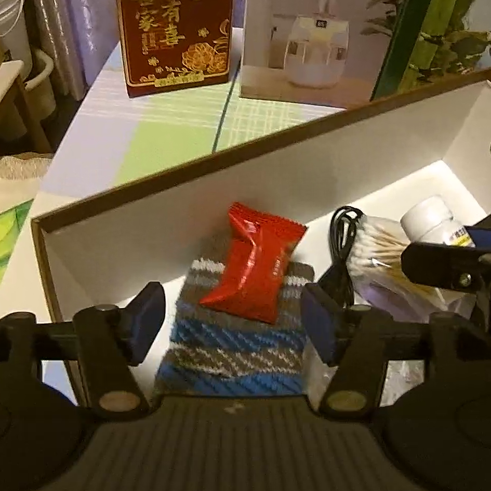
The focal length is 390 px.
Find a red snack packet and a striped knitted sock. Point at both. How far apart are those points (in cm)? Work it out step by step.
Red snack packet: at (265, 240), depth ≈ 22.0 cm
Striped knitted sock: at (219, 353), depth ≈ 21.2 cm
Offset across the image ≈ 7.1 cm
Depth offset = 22.0 - 21.2 = 0.8 cm
Distance = √(offset across the image² + depth offset²) = √(7.1² + 0.8²) = 7.1 cm
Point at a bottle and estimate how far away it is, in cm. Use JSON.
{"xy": [429, 221], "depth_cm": 15.8}
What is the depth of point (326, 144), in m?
0.219
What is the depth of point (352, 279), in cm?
24.9
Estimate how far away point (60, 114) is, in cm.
138.5
